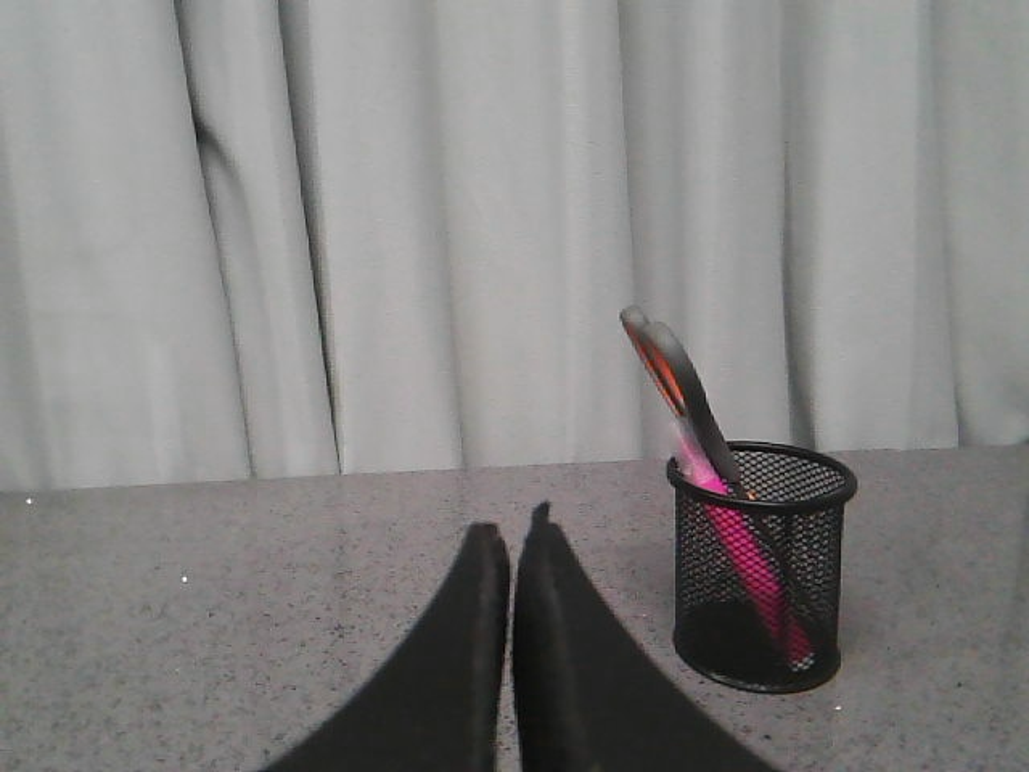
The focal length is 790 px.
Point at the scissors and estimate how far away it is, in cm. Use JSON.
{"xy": [663, 354], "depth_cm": 37.7}
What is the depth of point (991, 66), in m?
0.694
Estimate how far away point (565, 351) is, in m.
0.673
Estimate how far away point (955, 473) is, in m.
0.648
